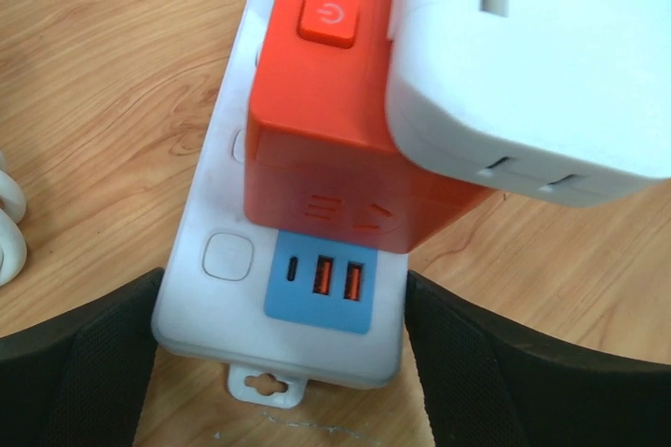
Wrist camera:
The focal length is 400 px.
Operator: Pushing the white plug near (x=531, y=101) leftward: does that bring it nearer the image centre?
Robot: yes
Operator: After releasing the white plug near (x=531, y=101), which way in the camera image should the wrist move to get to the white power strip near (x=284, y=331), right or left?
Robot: left
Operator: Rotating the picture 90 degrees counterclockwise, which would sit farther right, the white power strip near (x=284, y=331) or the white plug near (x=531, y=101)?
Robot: the white power strip
